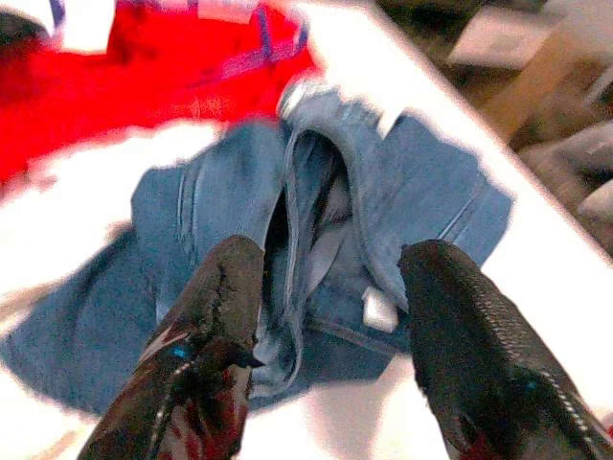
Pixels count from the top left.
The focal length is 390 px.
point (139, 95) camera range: 275 mm
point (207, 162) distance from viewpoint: 209 mm
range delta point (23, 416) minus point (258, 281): 113 mm
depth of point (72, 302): 223 mm
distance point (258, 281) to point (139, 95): 234 mm
